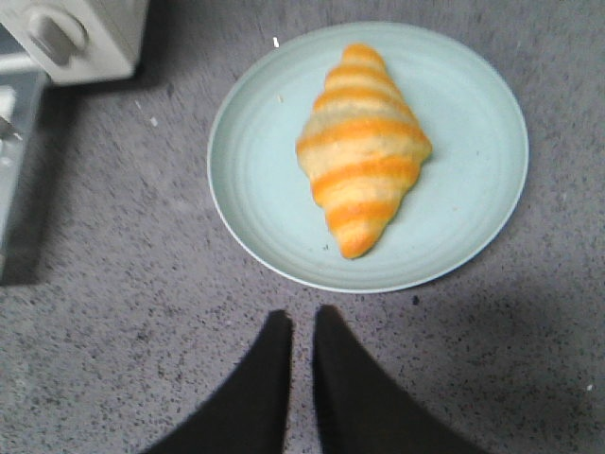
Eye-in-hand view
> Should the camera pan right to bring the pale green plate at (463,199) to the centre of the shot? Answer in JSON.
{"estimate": "yes"}
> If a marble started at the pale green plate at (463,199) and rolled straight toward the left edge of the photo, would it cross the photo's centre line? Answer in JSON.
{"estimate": "yes"}
